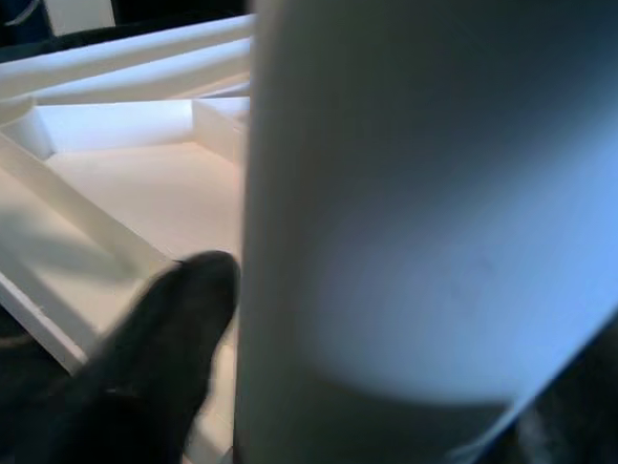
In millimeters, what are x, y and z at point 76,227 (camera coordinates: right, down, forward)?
(-116, -2, 213)

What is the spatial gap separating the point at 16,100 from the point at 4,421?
225mm

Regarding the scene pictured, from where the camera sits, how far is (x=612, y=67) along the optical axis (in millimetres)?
38

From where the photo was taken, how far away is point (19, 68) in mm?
306

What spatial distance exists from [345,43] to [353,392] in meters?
0.04

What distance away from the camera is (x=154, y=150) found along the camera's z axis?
0.946ft

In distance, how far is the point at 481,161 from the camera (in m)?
0.04

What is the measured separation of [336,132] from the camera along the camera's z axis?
46mm

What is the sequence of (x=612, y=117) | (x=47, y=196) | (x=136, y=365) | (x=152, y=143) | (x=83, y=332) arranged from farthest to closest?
(x=152, y=143) > (x=47, y=196) > (x=83, y=332) > (x=136, y=365) > (x=612, y=117)

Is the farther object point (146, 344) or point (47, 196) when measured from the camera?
point (47, 196)

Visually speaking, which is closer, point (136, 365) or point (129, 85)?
point (136, 365)

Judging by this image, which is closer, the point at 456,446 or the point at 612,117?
the point at 612,117

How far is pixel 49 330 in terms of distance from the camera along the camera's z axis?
6.32 inches

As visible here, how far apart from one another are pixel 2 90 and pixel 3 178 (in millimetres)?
97

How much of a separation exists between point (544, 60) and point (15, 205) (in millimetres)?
247

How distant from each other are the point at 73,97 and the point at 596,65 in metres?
0.33

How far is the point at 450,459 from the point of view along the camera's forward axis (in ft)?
0.21

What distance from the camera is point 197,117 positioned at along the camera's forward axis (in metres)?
0.30

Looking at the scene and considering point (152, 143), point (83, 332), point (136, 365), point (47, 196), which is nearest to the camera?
point (136, 365)

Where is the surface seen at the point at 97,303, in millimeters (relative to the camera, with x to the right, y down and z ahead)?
(-89, 30, 180)

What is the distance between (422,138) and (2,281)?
19.2 centimetres

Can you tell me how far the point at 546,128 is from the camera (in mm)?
41

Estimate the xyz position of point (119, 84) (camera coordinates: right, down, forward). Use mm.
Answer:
(-148, -115, 329)
